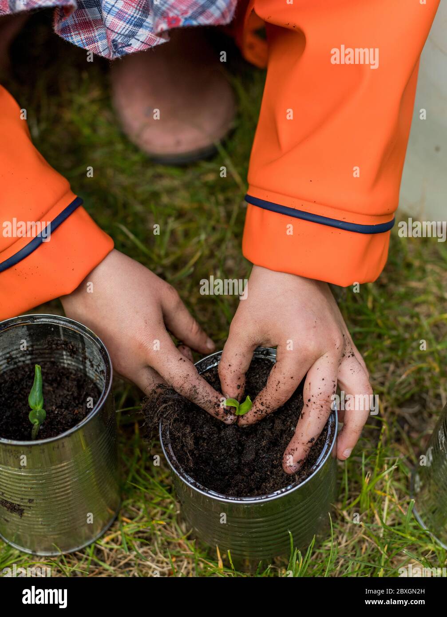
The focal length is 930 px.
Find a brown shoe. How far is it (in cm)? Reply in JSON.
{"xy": [175, 98], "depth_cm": 68.7}
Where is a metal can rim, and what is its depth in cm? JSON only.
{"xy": [259, 498], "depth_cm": 43.0}
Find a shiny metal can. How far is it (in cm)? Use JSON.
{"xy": [258, 512], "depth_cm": 43.8}
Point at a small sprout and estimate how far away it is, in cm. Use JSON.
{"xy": [36, 403], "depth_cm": 45.0}
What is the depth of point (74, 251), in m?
0.469
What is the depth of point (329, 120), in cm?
44.8
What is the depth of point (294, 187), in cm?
45.1
